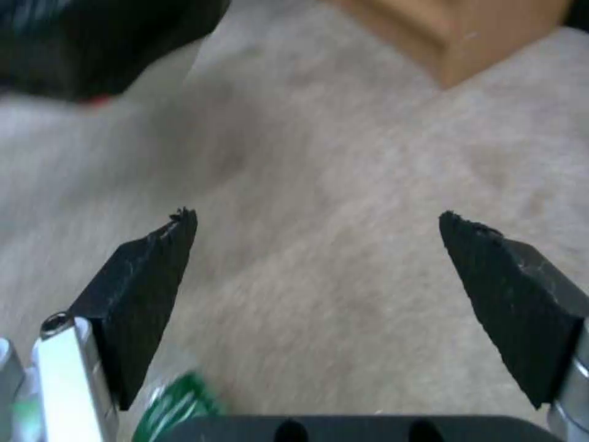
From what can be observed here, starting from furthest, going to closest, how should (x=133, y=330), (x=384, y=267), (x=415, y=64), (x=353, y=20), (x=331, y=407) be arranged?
(x=353, y=20) → (x=415, y=64) → (x=384, y=267) → (x=331, y=407) → (x=133, y=330)

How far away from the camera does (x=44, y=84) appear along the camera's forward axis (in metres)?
0.197

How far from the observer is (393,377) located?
274 mm

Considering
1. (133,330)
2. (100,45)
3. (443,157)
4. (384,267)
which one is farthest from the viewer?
(443,157)

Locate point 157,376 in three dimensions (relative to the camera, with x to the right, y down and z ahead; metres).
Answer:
(-0.132, 0.114, 0.289)

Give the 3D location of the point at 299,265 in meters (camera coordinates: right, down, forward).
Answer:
(0.006, 0.039, 0.346)

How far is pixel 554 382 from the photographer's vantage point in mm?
76

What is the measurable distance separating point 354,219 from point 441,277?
0.360ft

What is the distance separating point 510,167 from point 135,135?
576 millimetres

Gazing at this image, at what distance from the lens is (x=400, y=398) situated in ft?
0.866

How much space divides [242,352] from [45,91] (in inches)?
8.79

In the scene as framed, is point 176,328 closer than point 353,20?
Yes

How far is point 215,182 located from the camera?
0.431m

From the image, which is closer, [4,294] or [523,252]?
[523,252]

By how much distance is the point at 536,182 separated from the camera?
1.262 ft

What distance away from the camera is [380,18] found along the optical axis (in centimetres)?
57.6

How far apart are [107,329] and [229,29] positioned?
2.410ft

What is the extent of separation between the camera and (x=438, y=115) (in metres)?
0.475

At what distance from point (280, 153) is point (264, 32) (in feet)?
1.117

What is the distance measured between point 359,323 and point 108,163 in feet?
1.390

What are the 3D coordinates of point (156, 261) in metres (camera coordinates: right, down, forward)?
(-0.043, 0.010, 0.093)

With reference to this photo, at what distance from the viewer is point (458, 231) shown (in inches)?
4.37

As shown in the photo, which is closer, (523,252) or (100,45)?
(523,252)
